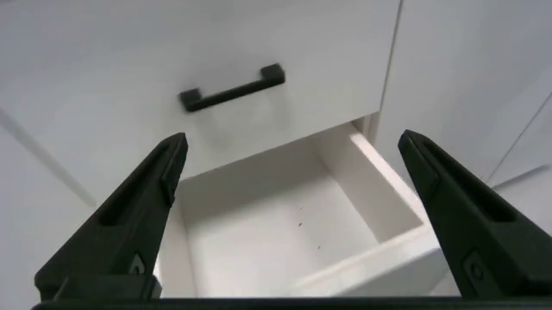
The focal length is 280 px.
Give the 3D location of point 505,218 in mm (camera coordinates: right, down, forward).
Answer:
(68, 18, 81)

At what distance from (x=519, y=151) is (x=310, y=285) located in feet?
2.327

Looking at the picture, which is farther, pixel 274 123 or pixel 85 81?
pixel 274 123

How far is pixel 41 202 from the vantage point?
30.4cm

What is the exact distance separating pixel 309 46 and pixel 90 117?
0.745ft

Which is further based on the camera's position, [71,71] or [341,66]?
[341,66]

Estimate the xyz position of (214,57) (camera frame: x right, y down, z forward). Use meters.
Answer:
(-0.057, -0.097, 0.270)

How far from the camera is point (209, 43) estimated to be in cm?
26.0

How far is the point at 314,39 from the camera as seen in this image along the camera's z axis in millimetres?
294

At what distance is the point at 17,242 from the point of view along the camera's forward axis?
0.326m

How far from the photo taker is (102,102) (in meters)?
0.260

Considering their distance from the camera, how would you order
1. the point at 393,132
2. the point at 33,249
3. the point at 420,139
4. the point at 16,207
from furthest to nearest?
the point at 393,132, the point at 33,249, the point at 16,207, the point at 420,139

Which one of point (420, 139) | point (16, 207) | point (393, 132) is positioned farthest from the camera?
point (393, 132)

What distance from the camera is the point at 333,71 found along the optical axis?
0.328m

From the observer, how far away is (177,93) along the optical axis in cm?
28.0

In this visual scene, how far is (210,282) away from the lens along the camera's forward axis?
0.438m

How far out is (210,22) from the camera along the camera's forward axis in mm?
249

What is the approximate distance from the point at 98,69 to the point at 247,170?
14.62 inches

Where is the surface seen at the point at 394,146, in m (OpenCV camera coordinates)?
(0.200, -0.019, 0.466)

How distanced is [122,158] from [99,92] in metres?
0.078

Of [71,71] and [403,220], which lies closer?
[71,71]

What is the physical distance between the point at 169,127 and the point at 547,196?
3.461ft

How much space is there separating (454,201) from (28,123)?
0.324 m
